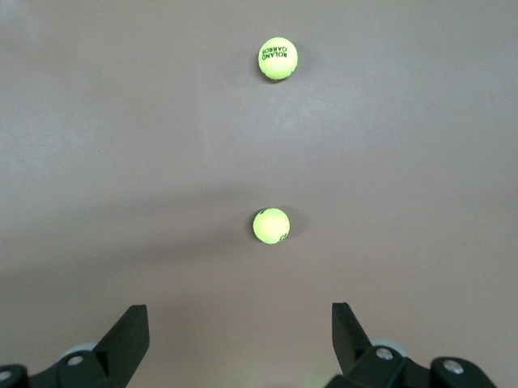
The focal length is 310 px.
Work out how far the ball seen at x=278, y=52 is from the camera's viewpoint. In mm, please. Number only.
526
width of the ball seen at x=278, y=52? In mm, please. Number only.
65
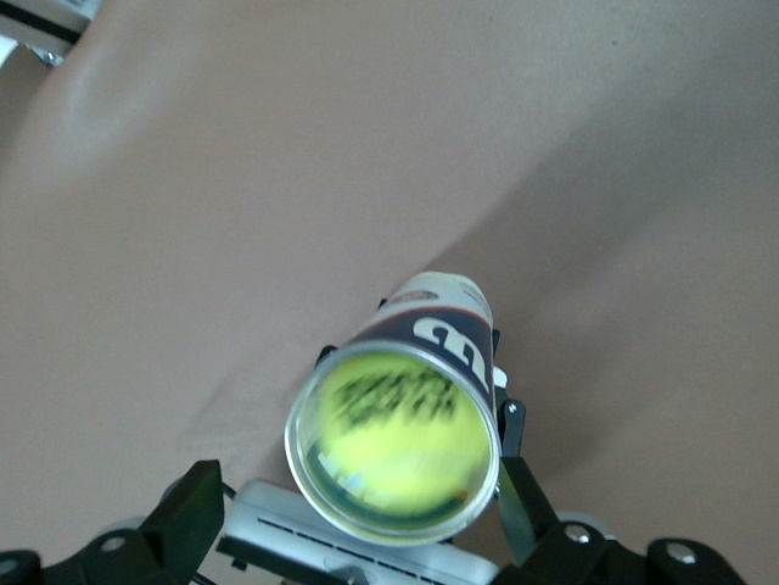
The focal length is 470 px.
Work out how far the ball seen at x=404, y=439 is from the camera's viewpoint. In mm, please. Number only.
151
